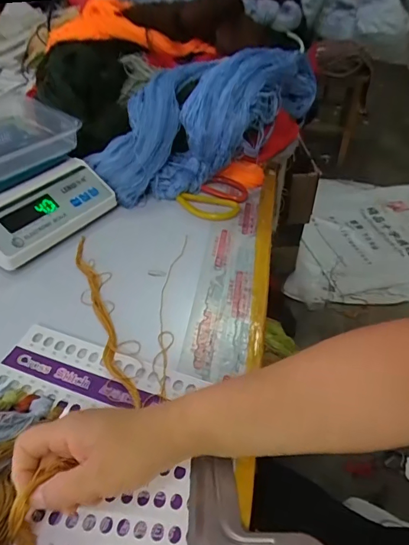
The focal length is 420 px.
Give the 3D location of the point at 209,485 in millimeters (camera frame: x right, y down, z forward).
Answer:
(4, 176, 344)

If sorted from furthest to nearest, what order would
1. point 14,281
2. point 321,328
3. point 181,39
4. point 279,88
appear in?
point 321,328, point 181,39, point 279,88, point 14,281

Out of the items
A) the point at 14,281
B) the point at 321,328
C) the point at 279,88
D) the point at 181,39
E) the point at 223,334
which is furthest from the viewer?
the point at 321,328

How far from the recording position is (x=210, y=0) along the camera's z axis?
2.231 ft

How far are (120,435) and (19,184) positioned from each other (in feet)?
1.310

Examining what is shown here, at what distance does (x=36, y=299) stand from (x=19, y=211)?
4.84 inches

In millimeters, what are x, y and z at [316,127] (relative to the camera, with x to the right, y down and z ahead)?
(463, -599, 1721)

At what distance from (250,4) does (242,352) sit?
0.644 m

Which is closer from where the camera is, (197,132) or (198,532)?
(198,532)

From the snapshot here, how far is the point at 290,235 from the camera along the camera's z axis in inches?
49.06

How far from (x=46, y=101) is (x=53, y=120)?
0.028m

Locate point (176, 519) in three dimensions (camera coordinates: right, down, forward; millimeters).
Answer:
(-22, 194, 327)

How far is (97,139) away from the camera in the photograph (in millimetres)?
633

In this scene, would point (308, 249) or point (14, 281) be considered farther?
point (308, 249)

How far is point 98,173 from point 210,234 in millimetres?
191

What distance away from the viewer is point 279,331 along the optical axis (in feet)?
2.757

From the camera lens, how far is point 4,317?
0.501 meters

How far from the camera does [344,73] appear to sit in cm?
169.9

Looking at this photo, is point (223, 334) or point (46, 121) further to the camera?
point (46, 121)

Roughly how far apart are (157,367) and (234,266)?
17.9 cm

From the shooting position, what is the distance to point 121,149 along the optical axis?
59.8 centimetres

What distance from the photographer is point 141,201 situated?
64.3 centimetres

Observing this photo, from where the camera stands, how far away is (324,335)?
1214mm
